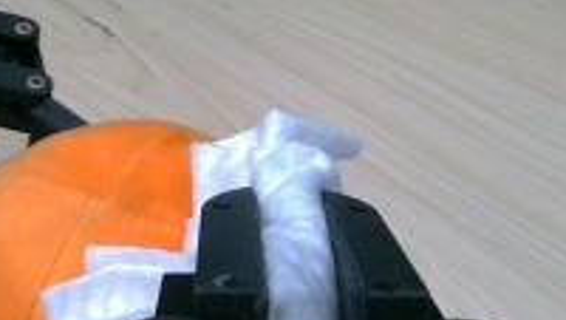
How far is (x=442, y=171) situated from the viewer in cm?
30.8

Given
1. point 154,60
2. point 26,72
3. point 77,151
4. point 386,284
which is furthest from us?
point 154,60

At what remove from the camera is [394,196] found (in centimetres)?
29.6

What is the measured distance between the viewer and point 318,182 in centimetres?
11.7

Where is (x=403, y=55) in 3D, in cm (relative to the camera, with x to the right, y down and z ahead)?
(7.2, -6.3, 38.9)

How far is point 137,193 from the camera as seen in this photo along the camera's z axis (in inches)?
4.39

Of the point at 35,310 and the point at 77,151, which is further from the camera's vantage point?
the point at 77,151

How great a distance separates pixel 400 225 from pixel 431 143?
0.204 ft

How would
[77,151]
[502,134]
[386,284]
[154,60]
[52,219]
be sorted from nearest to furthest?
[386,284]
[52,219]
[77,151]
[502,134]
[154,60]

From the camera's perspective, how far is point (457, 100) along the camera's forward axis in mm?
352

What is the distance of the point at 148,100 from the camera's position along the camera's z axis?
35.8 cm

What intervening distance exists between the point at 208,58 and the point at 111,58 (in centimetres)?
6.3

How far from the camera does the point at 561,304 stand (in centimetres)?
24.8

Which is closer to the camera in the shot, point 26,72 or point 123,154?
point 123,154

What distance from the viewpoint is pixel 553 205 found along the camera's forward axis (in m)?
0.290

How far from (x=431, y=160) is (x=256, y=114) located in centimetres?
9.7

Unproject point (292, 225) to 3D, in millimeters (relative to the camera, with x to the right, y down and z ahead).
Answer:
(1, 10, 96)

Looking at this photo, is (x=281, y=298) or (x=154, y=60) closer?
(x=281, y=298)

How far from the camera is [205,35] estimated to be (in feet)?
1.361

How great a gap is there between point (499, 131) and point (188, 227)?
0.853ft

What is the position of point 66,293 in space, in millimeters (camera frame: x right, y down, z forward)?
(-33, 21, 91)

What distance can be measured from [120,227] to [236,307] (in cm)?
4.0

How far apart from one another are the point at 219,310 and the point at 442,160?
25.9cm
